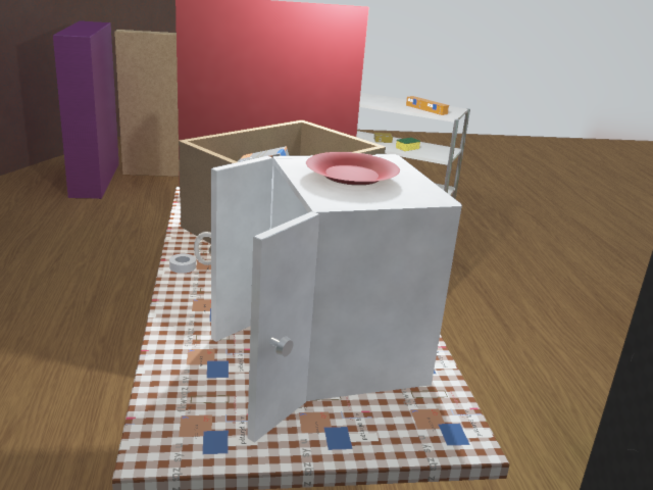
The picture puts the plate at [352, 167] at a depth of 1.09 meters.
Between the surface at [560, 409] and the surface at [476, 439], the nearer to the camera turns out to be the surface at [476, 439].
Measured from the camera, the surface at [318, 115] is 2.11 meters away.
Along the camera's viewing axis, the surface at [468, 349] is 2.87 meters out.
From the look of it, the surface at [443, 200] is 0.99 meters from the camera.
